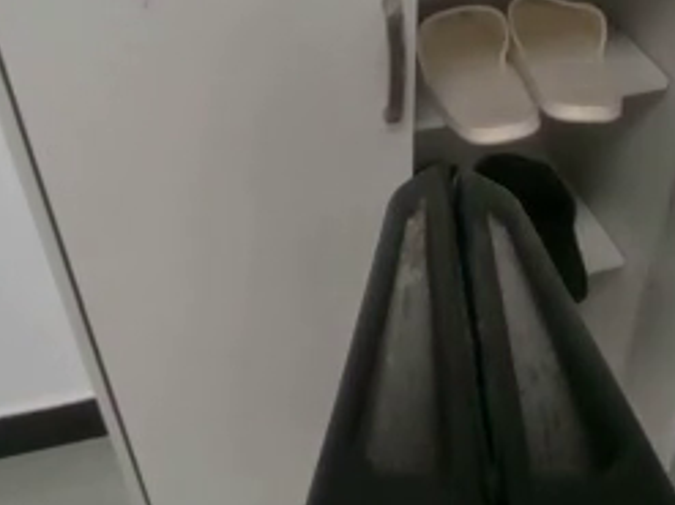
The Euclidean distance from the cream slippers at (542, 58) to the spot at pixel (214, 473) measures 42cm.
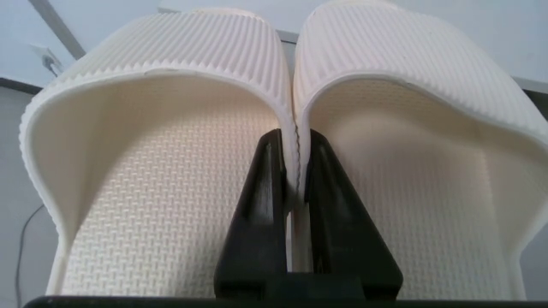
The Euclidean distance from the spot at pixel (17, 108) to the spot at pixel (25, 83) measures 21cm.
